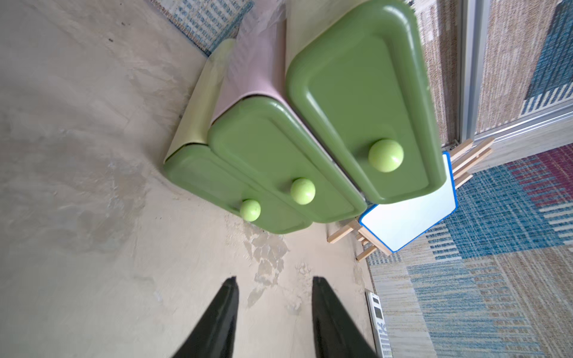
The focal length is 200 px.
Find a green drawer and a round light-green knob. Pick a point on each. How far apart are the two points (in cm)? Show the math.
Green drawer: pixel (257, 137), depth: about 14.9 cm
Round light-green knob: pixel (386, 152), depth: about 14.7 cm
Gap in the image plane: about 9.6 cm
Depth gap = 14.9 - 14.7 = 0.2 cm
Total distance = sqrt(gap in the image plane^2 + depth gap^2) = sqrt(9.6^2 + 0.2^2) = 9.6 cm
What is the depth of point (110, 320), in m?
0.140
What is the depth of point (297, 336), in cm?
27.8
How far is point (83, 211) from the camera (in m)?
0.149
